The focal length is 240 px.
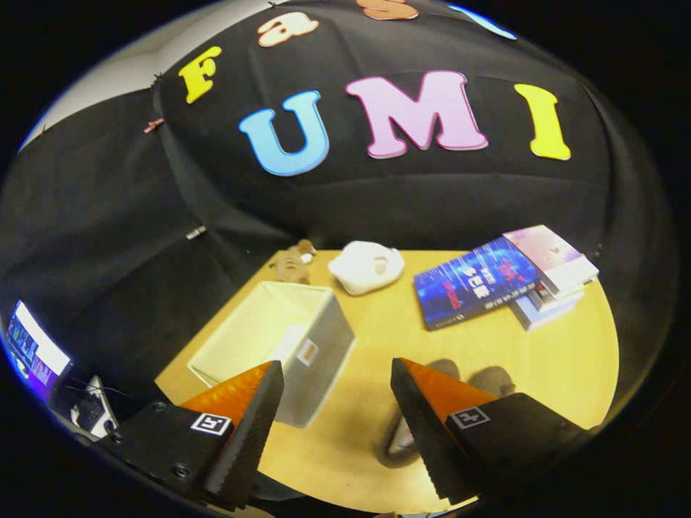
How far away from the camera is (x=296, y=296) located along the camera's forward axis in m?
0.49

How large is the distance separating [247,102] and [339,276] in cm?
79.7

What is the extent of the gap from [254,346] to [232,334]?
7.3cm

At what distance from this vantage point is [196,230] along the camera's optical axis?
1.02 metres

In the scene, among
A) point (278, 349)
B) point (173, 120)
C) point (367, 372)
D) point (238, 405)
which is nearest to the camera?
point (238, 405)

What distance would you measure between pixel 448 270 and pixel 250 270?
0.95 meters

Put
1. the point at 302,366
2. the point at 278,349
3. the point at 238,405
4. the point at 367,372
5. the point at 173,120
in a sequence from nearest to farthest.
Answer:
the point at 238,405
the point at 302,366
the point at 367,372
the point at 278,349
the point at 173,120

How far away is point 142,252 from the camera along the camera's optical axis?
767 mm

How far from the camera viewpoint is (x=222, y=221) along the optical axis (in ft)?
3.39

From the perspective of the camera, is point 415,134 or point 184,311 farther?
point 184,311

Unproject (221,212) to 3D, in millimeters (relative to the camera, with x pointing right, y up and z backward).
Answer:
(-593, 262, -1005)

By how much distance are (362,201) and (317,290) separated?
45.6 cm

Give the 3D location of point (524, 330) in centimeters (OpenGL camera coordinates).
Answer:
(37.6, -16.5, -36.6)

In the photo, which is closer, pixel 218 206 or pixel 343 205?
pixel 343 205

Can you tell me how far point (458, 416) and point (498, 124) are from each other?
762 millimetres

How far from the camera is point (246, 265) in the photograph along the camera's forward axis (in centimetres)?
113.5

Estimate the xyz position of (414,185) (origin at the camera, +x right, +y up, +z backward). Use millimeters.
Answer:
(212, 258, -674)

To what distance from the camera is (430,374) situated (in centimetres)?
11.1

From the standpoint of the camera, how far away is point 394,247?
836 millimetres

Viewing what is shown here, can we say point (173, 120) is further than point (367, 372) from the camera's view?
Yes

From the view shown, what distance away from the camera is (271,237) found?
1026 millimetres

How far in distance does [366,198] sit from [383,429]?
72.5cm

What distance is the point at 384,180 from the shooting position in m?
0.70
